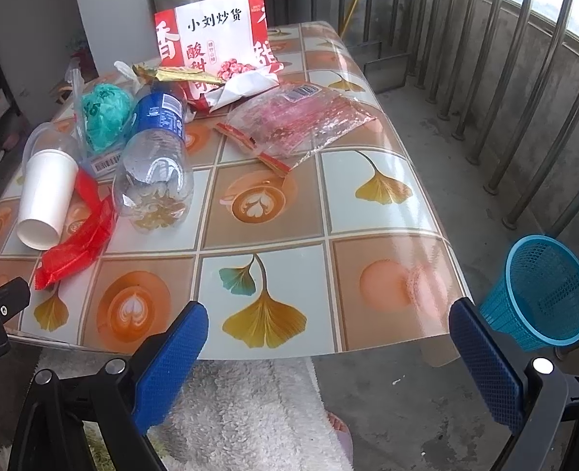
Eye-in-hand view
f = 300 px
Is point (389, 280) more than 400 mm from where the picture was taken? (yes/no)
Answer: no
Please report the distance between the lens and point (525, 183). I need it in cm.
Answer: It's about 77.2 cm away.
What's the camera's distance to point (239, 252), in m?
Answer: About 0.221 m.
